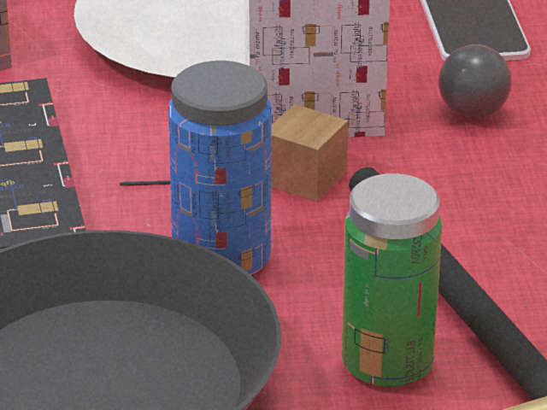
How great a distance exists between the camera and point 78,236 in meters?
1.479

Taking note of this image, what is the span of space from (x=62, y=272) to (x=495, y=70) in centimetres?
39.4

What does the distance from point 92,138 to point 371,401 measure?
0.380 metres

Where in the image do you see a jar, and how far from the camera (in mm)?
(391, 279), 1356 mm

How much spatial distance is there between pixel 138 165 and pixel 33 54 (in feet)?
0.632

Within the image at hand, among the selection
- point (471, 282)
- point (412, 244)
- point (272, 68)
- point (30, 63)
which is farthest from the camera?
point (30, 63)

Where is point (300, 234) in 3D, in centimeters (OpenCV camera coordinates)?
(2.0, 2.2, 155.8)

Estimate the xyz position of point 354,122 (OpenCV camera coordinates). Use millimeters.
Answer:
(63, -64, 1658)

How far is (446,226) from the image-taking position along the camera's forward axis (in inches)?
61.67

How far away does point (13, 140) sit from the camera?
5.300ft

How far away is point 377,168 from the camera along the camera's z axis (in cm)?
163.0

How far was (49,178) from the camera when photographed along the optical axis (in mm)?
1572

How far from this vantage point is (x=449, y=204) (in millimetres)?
1590

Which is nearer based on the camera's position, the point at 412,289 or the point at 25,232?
the point at 412,289

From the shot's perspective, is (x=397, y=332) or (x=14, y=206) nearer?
(x=397, y=332)

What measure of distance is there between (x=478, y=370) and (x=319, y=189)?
227 millimetres

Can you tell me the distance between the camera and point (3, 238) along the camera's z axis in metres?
1.509

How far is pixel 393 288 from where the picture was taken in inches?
53.53
